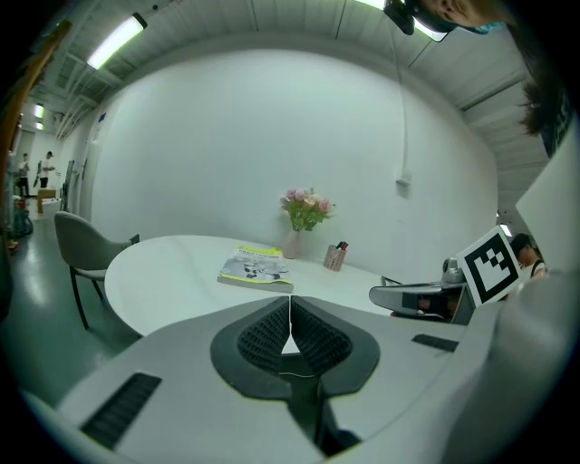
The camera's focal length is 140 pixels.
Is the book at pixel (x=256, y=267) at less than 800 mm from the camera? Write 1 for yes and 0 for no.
1

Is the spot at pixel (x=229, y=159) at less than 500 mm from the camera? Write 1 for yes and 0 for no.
0

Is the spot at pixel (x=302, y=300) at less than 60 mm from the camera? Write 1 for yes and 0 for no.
0

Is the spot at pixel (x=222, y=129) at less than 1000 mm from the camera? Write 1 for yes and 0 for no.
1

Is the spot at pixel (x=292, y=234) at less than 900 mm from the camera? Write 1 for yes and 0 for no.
1

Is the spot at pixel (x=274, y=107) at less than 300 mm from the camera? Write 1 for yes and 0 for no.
0

